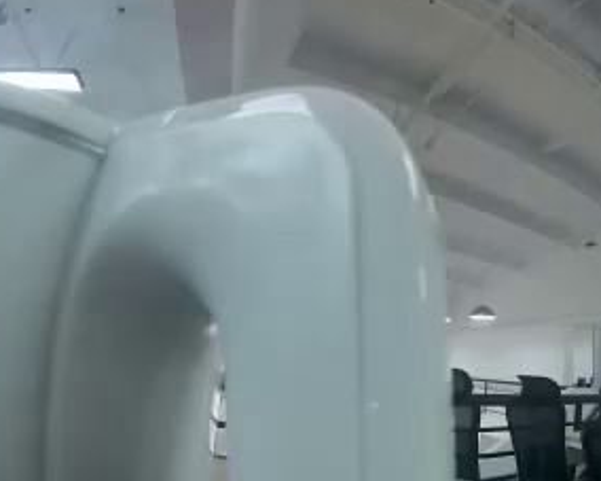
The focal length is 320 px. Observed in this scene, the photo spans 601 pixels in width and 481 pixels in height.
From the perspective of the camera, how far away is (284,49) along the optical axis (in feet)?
9.145

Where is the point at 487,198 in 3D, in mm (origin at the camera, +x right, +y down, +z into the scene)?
(2867, -770, 4455)

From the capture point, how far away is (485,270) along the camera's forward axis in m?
5.780

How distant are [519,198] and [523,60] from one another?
262.7 cm

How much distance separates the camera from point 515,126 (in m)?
2.952

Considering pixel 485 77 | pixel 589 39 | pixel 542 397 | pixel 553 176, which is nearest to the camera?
pixel 542 397

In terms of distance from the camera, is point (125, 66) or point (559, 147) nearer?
point (559, 147)

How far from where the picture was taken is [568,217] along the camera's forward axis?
163.15 inches

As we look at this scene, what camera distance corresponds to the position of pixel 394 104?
10.364 feet

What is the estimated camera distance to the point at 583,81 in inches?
73.13

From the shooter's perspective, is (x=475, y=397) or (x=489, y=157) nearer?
(x=475, y=397)

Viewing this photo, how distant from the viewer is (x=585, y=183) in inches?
124.75

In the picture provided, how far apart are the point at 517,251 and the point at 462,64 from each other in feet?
14.465

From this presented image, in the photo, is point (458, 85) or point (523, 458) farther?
point (458, 85)

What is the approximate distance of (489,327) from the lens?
5.412 metres

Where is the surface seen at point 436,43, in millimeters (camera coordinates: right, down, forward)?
(1059, -1735, 2427)

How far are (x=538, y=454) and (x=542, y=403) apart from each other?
309mm

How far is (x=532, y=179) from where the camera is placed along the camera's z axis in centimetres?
366.0

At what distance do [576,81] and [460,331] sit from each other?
531.4 cm

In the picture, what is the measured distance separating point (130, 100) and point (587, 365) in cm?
804.4

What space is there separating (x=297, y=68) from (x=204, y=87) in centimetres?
175.0

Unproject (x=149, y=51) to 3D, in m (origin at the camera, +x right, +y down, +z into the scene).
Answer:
(-1.576, -1.922, 3.103)

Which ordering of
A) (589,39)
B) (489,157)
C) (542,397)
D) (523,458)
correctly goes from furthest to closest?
1. (489,157)
2. (589,39)
3. (542,397)
4. (523,458)
